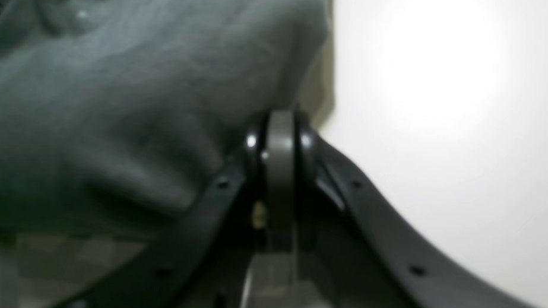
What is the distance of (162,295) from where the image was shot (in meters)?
0.053

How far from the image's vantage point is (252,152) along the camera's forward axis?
0.093 meters

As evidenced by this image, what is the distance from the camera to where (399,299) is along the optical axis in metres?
0.054

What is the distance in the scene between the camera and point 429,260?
5.9 cm

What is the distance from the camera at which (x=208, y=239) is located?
66 millimetres

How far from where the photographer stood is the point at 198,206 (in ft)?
0.247

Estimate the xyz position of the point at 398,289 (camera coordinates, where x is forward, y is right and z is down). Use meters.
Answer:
(0.054, 0.021, 0.023)

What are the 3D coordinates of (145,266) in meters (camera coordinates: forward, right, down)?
(0.060, -0.023, 0.020)

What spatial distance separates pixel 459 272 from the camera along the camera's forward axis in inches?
2.20

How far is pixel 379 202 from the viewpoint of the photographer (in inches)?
2.92

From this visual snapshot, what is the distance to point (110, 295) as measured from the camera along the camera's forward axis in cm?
5.3
